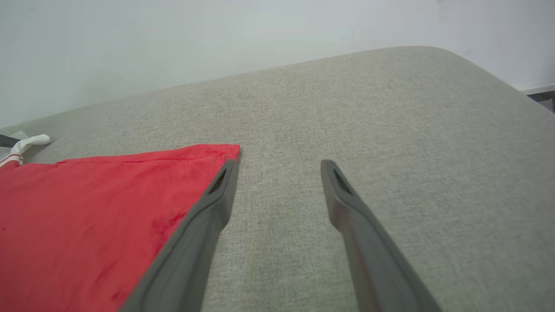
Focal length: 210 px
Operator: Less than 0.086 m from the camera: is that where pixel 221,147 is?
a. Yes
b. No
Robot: b.
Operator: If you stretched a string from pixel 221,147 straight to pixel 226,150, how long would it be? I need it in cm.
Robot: 0.7 cm
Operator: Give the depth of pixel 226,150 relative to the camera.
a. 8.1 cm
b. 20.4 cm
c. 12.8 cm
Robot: b.
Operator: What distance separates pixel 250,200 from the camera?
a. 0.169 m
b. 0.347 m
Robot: a.
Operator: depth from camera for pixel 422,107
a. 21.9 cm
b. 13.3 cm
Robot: a.
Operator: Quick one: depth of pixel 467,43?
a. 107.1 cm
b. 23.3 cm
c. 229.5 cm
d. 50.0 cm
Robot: d.
